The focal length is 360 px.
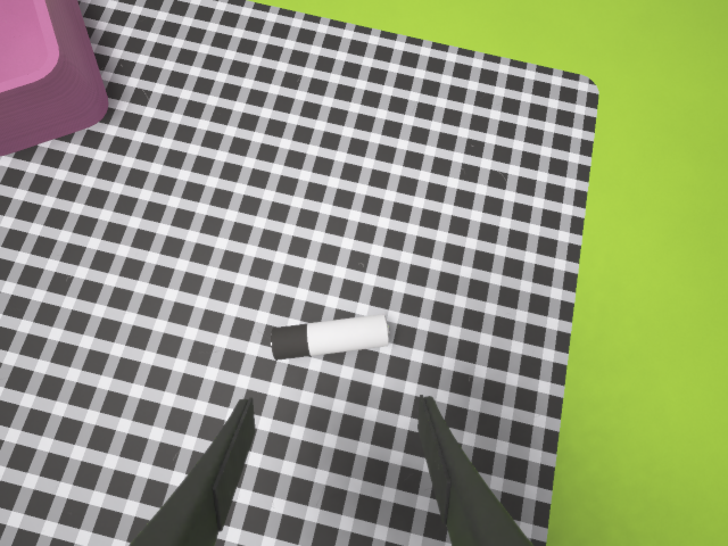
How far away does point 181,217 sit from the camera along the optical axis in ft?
0.588

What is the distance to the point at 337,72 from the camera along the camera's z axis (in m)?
0.199

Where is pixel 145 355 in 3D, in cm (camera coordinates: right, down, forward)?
(-9.9, 3.7, 16.5)

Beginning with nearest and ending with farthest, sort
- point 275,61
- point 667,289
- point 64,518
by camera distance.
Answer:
point 64,518 < point 667,289 < point 275,61

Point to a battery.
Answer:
(329, 337)

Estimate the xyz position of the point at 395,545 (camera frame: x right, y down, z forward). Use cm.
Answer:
(1.3, 11.3, 15.1)

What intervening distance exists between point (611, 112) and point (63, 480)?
0.319 metres

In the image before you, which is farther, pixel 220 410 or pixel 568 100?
pixel 568 100

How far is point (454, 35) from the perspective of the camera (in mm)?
208

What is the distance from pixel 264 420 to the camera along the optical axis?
16.0 centimetres

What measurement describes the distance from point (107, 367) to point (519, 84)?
25.1 centimetres

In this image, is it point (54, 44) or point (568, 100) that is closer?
point (54, 44)

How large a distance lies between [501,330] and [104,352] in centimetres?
18.3

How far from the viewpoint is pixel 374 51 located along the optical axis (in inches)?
7.96

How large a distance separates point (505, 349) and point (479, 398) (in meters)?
0.026

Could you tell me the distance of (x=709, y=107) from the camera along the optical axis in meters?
0.201

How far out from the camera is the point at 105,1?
0.205 meters

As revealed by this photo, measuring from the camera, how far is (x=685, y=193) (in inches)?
7.47
